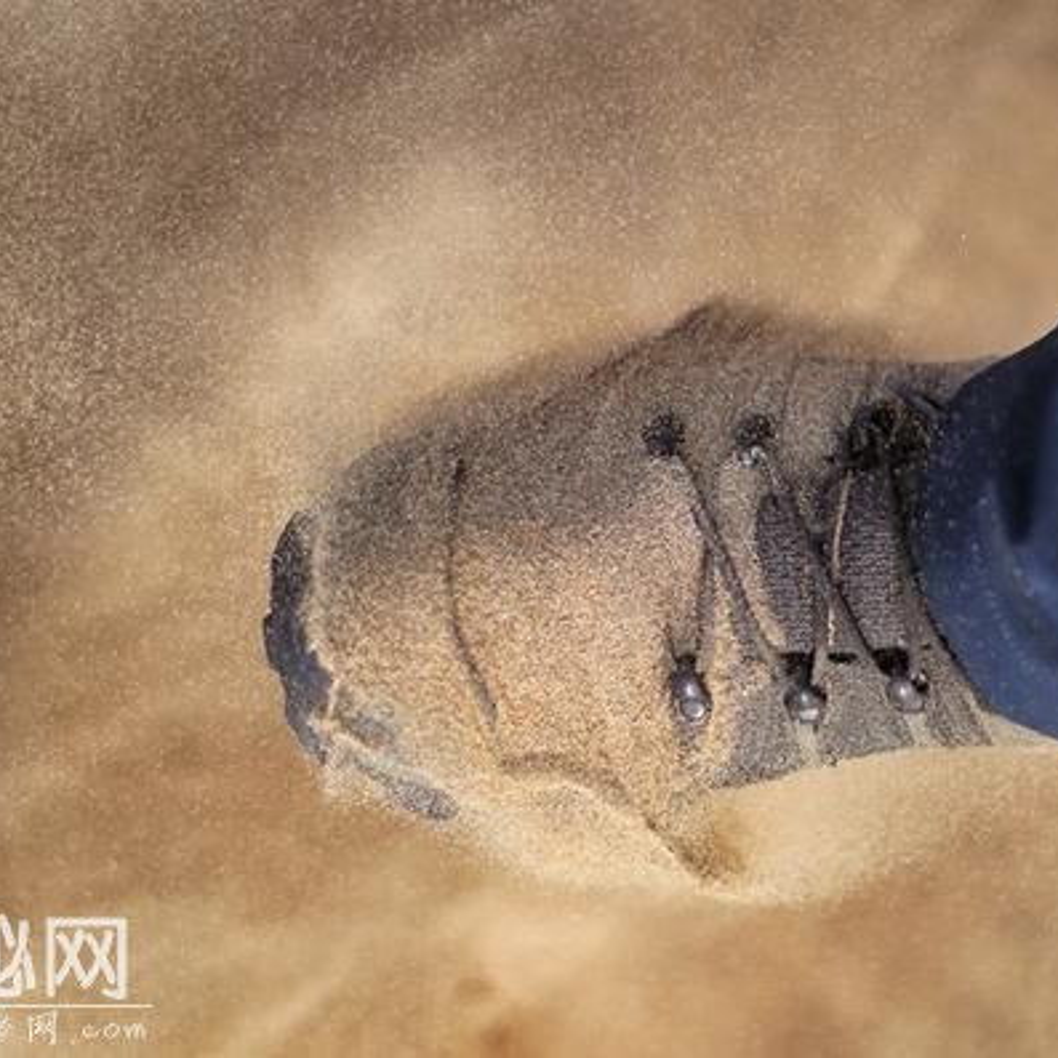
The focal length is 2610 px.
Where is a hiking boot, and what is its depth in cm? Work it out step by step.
Location: (627, 582)
Edge pixels: (275, 667), (910, 513)
Size in the image = sqrt((910 - 275)^2 + (667 - 513)^2) = 653 px
Actual size ≈ 18.0 cm
Distance = focal length * actual size / size in the image = 2610 * 18.0 / 653 = 71.9 cm
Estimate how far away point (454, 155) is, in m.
0.79
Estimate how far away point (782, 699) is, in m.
0.71
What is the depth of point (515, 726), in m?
0.72
